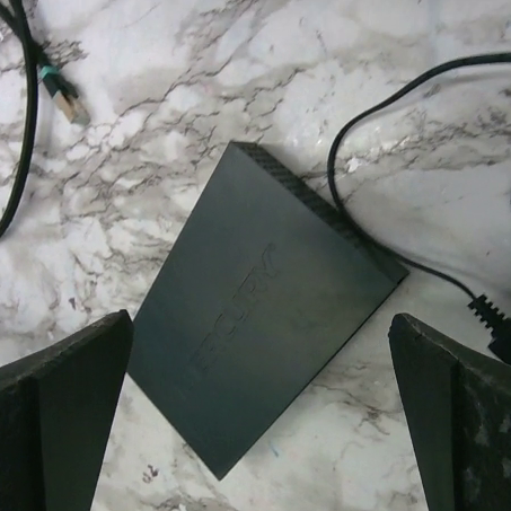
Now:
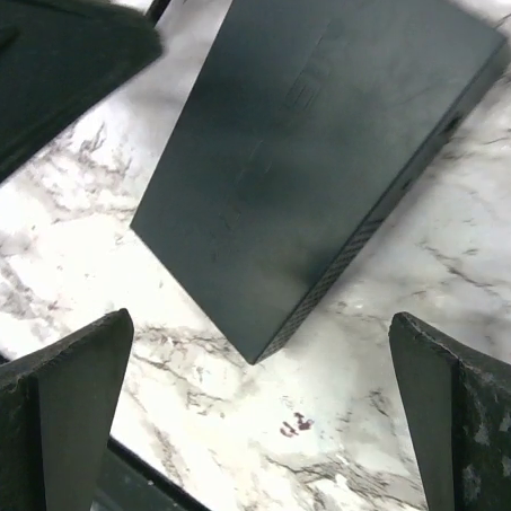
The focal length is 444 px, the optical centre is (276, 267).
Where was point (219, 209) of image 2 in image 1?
hidden
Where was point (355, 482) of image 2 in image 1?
[190, 507]
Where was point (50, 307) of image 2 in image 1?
out of view
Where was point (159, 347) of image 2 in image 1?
hidden
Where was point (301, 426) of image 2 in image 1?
[153, 474]
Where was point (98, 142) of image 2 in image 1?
out of view
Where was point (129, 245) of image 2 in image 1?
hidden
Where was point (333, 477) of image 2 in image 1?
[178, 507]
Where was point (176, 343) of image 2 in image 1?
hidden
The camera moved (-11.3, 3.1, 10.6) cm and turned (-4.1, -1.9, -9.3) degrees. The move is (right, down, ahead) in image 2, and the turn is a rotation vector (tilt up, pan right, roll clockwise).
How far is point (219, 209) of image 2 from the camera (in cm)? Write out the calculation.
In image 1: hidden, so can't triangulate
Depth ≈ 19.8 cm
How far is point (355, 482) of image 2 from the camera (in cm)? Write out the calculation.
In image 1: (190, 507)
Lens distortion: small
Without the rotation = (190, 507) rotated by (4.1, 1.9, 9.3) degrees = (174, 451)
Parallax in x = 174 - 355 = -181 px
Pixels from centre = 174 - 276 = -102 px
Depth = (focal length * move right - pixels from centre * move ahead) / parallax = (444 * (-11.3) - (-102) * 10.6) / (-181) = (-5017.2 - (-1081.2)) / (-181) = -3936 / (-181) = 21.7 cm
